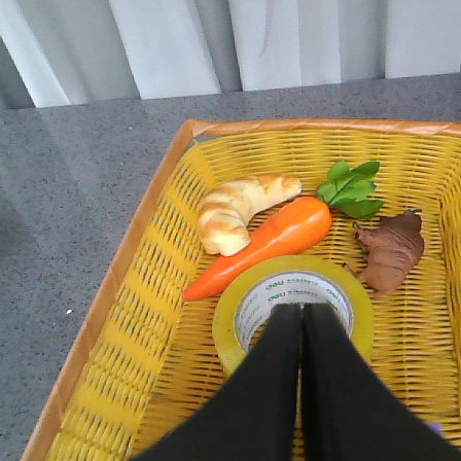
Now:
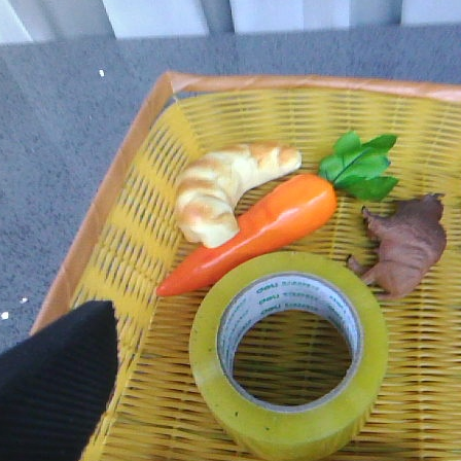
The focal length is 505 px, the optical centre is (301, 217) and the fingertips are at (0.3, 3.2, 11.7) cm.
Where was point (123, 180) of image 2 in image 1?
[156, 204]
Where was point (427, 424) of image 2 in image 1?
[412, 394]
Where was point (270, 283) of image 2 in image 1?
[277, 280]
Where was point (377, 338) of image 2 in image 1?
[364, 315]
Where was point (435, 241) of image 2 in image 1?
[415, 246]
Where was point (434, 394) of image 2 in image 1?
[418, 370]
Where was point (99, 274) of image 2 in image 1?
[137, 277]
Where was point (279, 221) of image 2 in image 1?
[284, 235]
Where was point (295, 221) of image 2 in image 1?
[298, 235]
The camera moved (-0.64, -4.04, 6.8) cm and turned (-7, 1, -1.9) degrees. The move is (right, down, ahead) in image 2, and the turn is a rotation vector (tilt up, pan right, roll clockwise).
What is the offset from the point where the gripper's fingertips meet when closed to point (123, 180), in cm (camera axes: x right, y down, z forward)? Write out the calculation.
In image 1: (156, 204)
Lens distortion: small
Corrected for the turn = (156, 204) rotated by (7, -1, 1.9) degrees = (146, 136)
Disparity in y = 136 - 180 = -44 px
Pixels from centre = 136 - 217 = -81 px
Depth = (focal length * move down - pixels from centre * move ahead) / disparity = (505 * (-4.04) - (-81) * 6.8) / (-44) = (-2040.2 - (-550.8)) / (-44) = -1489.4 / (-44) = 33.9 cm
Right of the camera = (x - centre x) * depth / focal length = (123 - 301) * 33.9 / 505 = -11.9 cm
Down from the camera = (y - centre y) * depth / focal length = (180 - 217) * 33.9 / 505 = -2.5 cm
From the fingertips = (right, down, depth) - fingertips = (-11.9, -2.5, 33.9) - (0.3, 3.2, 11.7) = (-12.2, -5.7, 22.2) cm
Between the fingers? no
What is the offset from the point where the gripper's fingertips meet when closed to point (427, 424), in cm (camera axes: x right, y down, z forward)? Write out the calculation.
In image 1: (412, 394)
Lens distortion: small
Corrected for the turn = (412, 394) rotated by (7, -1, 1.9) degrees = (394, 330)
Disparity in y = 330 - 424 = -94 px
Pixels from centre = 330 - 217 = 113 px
Depth = (focal length * move down - pixels from centre * move ahead) / disparity = (505 * (-4.04) - 113 * 6.8) / (-94) = (-2040.2 - 768.4) / (-94) = -2808.6 / (-94) = 29.9 cm
Right of the camera ≈ 7.4 cm
Down from the camera ≈ 12.1 cm
From the fingertips = (right, down, depth) - fingertips = (7.4, 12.1, 29.9) - (0.3, 3.2, 11.7) = (7.1, 8.9, 18.2) cm
Between the fingers? no
